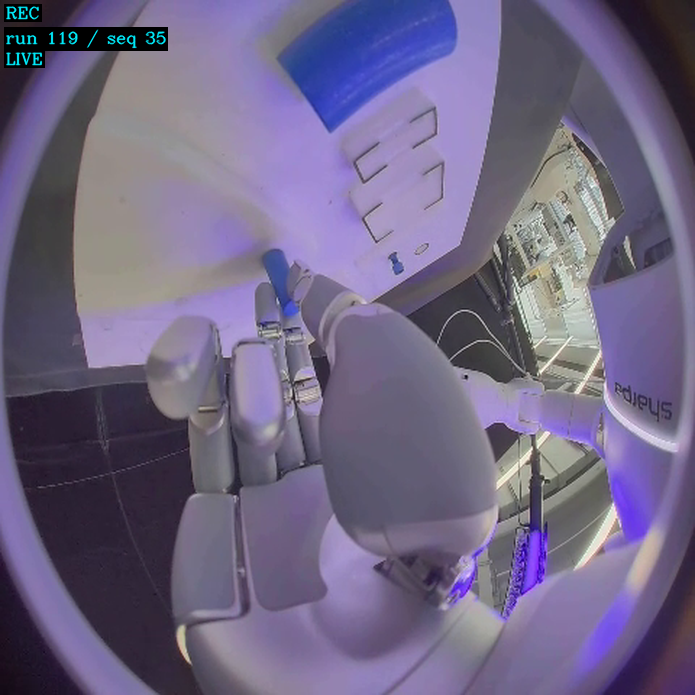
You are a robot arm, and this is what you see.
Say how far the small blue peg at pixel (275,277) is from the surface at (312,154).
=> 0.070 meters
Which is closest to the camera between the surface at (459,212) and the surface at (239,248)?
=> the surface at (239,248)
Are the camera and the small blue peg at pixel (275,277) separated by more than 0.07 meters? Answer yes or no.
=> yes
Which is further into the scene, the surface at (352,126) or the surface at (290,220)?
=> the surface at (290,220)
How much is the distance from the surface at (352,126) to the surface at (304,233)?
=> 0.076 meters
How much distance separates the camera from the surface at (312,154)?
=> 0.090 meters
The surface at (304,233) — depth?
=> 0.145 meters
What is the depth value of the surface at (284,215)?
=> 0.120 meters
